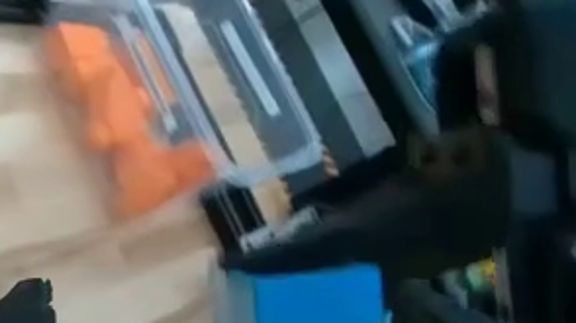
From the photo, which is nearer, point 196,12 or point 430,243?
point 430,243

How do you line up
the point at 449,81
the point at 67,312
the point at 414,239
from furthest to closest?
the point at 67,312, the point at 449,81, the point at 414,239

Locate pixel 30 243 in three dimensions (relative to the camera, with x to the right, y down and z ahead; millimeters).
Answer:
(-208, 66, 484)

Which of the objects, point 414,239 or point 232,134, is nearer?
point 414,239

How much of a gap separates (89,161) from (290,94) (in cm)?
21.2

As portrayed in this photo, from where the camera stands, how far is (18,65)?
1.858 feet

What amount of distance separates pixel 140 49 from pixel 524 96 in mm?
410

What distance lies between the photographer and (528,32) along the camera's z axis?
169 millimetres

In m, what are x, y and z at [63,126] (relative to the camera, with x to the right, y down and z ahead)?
(-0.213, -0.034, 0.578)

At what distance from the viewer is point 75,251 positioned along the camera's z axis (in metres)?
0.519

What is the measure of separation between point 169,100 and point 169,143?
4.0cm

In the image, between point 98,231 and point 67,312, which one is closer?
point 67,312

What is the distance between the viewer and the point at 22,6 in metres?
0.588

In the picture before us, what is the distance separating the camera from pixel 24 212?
1.621ft

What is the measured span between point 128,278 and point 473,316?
1.635 ft

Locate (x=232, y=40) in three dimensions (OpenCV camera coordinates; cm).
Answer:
(-6.1, -12.7, 67.4)

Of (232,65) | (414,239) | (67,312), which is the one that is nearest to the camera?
(414,239)

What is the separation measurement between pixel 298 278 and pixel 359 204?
0.039 metres

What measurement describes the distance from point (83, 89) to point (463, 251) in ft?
1.579

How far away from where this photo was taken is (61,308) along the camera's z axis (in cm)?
48.0

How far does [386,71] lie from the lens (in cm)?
100.3

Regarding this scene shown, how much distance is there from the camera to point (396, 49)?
3.414ft

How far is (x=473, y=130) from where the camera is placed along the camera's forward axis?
17.7cm
